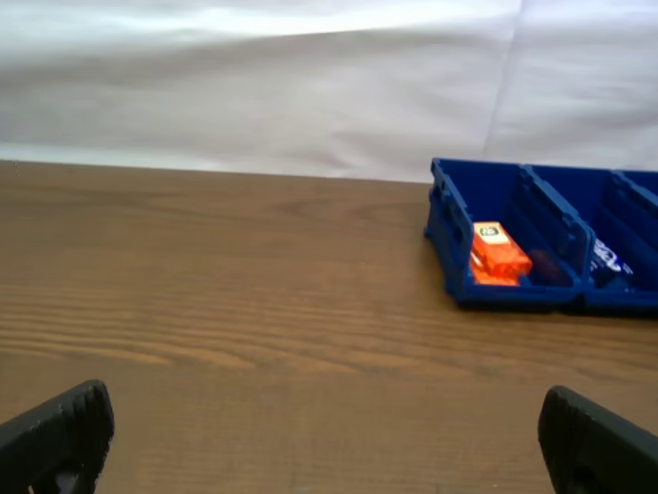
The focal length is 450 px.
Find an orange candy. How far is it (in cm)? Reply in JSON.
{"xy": [499, 257], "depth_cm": 38.5}
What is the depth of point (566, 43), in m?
0.518
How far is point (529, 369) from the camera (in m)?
0.334
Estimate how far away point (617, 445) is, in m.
0.070
